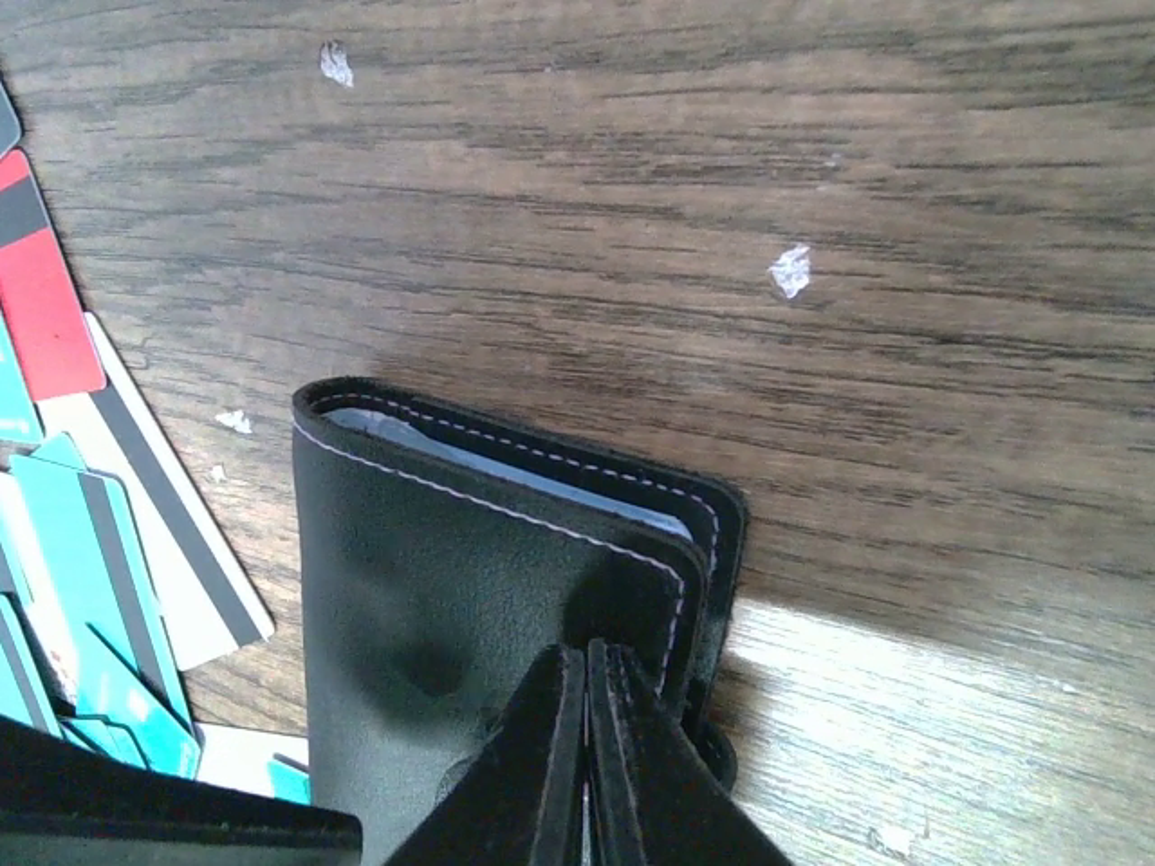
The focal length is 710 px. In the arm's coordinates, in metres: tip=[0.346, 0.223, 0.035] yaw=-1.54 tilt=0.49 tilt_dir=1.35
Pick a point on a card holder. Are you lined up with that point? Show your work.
Card holder: pixel (471, 540)
Where the gripper would land: (645, 612)
Error right in the picture: about -0.017 m
Error up in the picture: about 0.019 m
Picture right, in the arm's axes = (cos(yaw), sin(yaw)) = (cos(-1.54), sin(-1.54)) = (0.031, -1.000)
Picture up, in the arm's axes = (-sin(yaw), cos(yaw)) = (1.000, 0.031)
Move = error right * picture right + error up * picture up = -0.017 * (0.031, -1.000) + 0.019 * (1.000, 0.031) = (0.018, 0.018) m
Goal = tip + move = (0.346, 0.223) + (0.018, 0.018) = (0.364, 0.241) m
Distance to move = sqrt(0.018^2 + 0.018^2) = 0.025 m
Lined up (within 0.02 m)? 0.025 >= 0.02, so no
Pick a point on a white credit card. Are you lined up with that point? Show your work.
White credit card: pixel (213, 614)
Where the gripper would land: (645, 612)
Error right in the picture: about -0.114 m
Error up in the picture: about -0.035 m
Picture right, in the arm's axes = (cos(yaw), sin(yaw)) = (cos(-1.54), sin(-1.54)) = (0.031, -1.000)
Picture up, in the arm's axes = (-sin(yaw), cos(yaw)) = (1.000, 0.031)
Move = error right * picture right + error up * picture up = -0.114 * (0.031, -1.000) + (-0.035) * (1.000, 0.031) = (-0.039, 0.113) m
Goal = tip + move = (0.346, 0.223) + (-0.039, 0.113) = (0.307, 0.336) m
Distance to move = sqrt((-0.039)^2 + 0.113^2) = 0.120 m
Lined up (within 0.02 m)? 0.120 >= 0.02, so no
